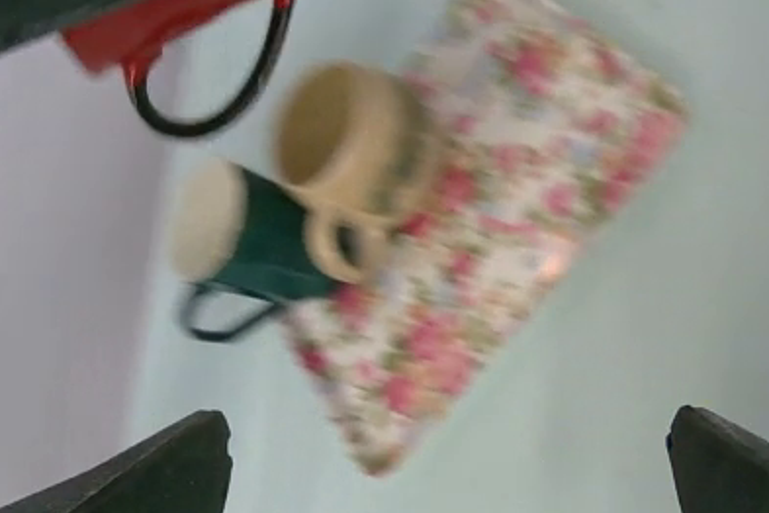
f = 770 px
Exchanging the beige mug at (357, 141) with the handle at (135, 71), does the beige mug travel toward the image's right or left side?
left
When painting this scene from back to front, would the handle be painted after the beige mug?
yes
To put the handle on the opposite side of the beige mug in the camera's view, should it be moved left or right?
right
